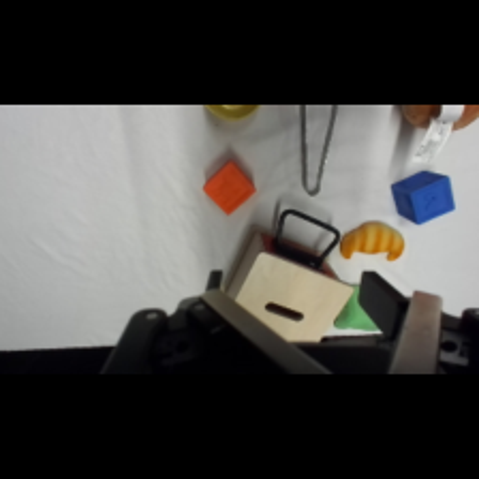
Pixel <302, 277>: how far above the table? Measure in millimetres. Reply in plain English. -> It's 111mm up.
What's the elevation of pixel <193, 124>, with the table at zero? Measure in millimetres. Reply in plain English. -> Its height is 0mm.
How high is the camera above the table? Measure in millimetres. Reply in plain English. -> The camera is at 428mm.
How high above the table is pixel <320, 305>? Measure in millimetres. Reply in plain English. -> Its height is 112mm.
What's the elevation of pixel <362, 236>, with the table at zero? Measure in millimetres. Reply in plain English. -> It's 17mm up.
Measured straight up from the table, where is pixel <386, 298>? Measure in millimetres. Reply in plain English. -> Its height is 327mm.
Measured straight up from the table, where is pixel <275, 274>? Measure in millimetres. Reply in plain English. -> It's 111mm up.
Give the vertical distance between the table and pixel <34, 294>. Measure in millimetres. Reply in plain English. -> It's 0mm up.
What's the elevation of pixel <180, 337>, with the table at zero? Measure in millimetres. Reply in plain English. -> It's 349mm up.
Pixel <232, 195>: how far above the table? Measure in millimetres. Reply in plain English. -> It's 50mm up.
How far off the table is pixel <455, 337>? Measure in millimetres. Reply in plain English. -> Its height is 350mm.
